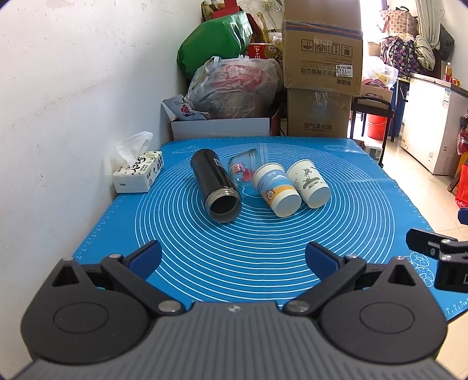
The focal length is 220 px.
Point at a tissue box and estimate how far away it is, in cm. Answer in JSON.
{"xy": [137, 178], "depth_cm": 45.9}
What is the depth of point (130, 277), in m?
0.074
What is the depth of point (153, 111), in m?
0.673
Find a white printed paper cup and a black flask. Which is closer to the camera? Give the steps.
White printed paper cup: at (304, 176), depth ≈ 39.5 cm
Black flask: at (220, 194), depth ≈ 35.1 cm
Compare the depths: 35.1 < 39.5
Closer to the camera: black flask
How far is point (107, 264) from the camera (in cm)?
8.1
